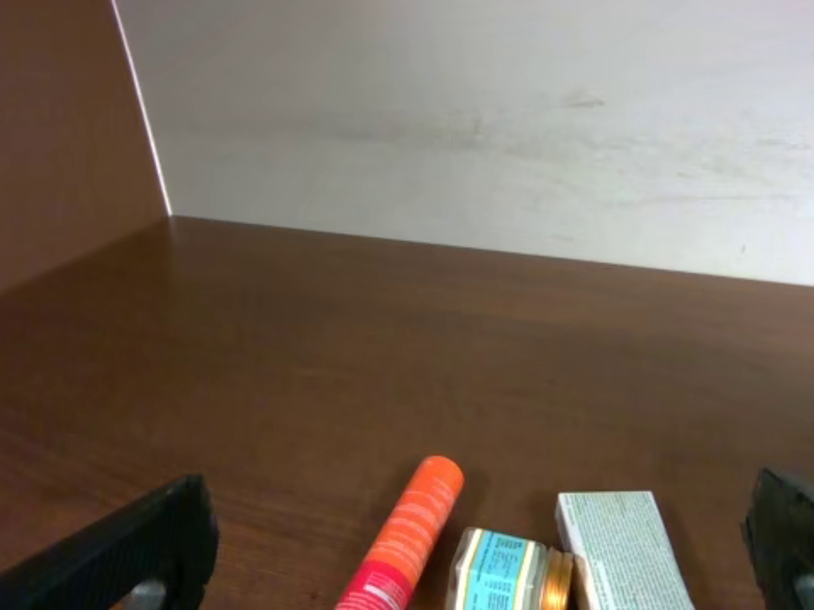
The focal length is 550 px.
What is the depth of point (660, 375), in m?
0.439
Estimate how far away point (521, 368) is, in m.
0.441
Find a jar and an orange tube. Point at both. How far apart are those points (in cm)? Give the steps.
Jar: at (509, 573), depth ≈ 23.8 cm
Orange tube: at (389, 573), depth ≈ 24.5 cm
Gap in the image plane ≈ 5.4 cm
Depth gap = 24.5 - 23.8 = 0.7 cm
Distance = √(gap in the image plane² + depth gap²) = √(5.4² + 0.7²) = 5.4 cm
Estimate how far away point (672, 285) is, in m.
0.581
